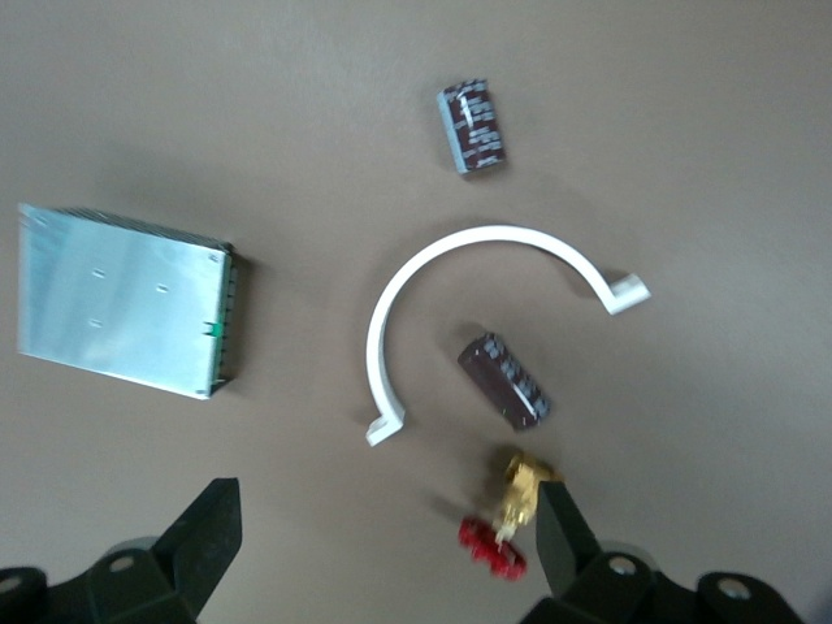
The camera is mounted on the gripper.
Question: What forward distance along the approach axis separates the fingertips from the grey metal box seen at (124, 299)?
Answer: 15.2 centimetres

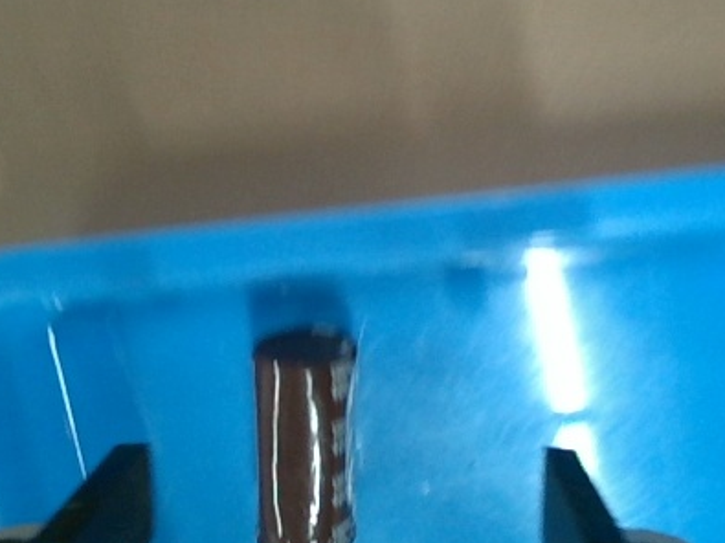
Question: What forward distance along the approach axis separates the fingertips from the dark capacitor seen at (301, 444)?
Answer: 2.4 centimetres

